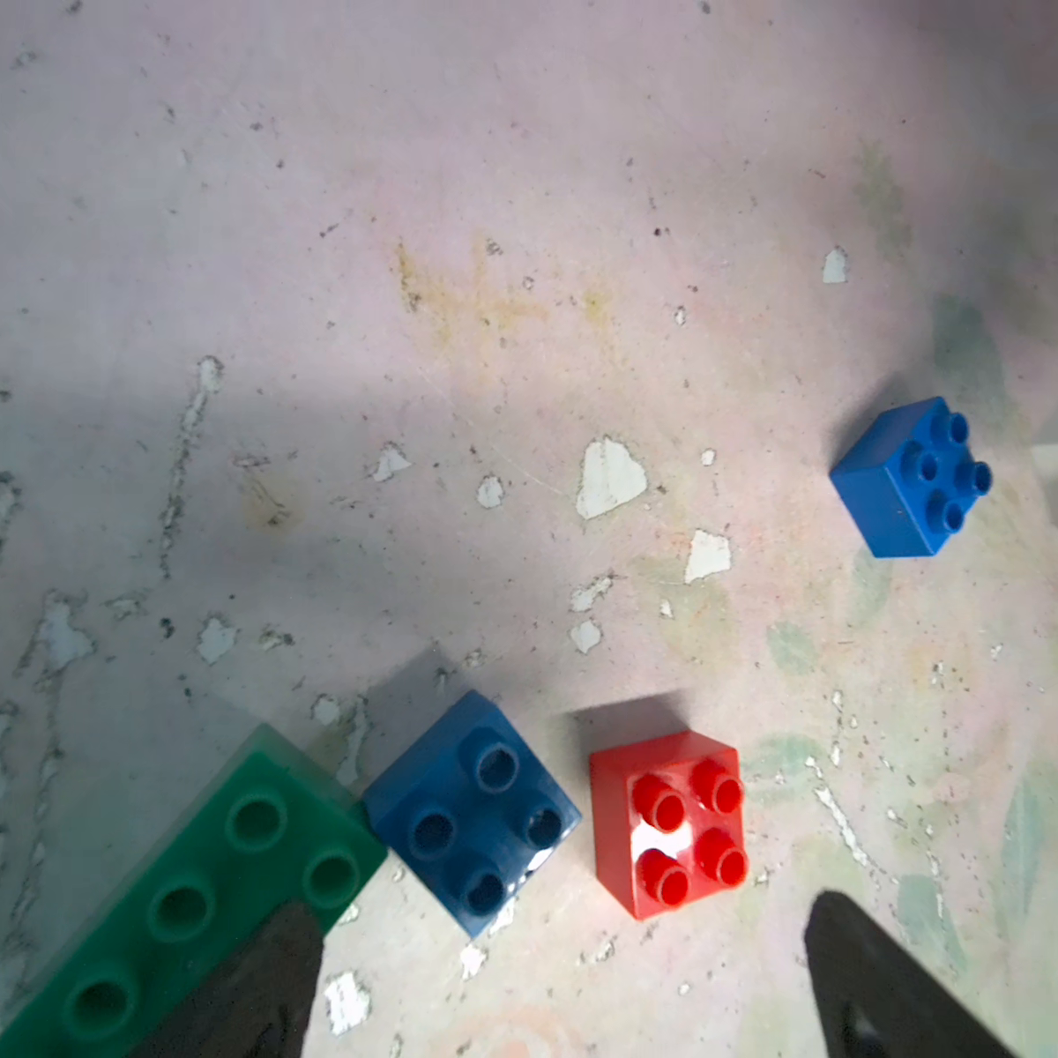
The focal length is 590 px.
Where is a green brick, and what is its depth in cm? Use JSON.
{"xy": [271, 839], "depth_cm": 9.9}
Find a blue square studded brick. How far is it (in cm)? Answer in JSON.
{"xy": [912, 482], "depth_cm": 16.0}
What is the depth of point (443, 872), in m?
0.114
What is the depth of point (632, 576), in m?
0.151
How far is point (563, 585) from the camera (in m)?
0.144
